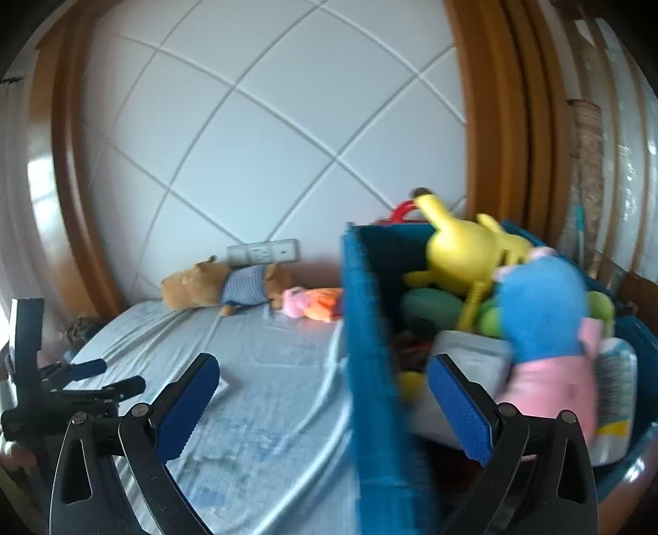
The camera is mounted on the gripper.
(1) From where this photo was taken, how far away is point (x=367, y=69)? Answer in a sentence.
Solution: The image puts point (x=367, y=69) at a depth of 579 mm.
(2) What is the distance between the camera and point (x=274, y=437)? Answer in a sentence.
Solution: The estimated depth of point (x=274, y=437) from the camera is 408 mm.
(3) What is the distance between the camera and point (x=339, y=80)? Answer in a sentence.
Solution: The distance between the lens and point (x=339, y=80) is 601 mm.
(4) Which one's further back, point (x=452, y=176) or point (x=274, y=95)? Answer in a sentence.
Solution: Looking at point (x=452, y=176) and point (x=274, y=95), the one further back is point (x=452, y=176).
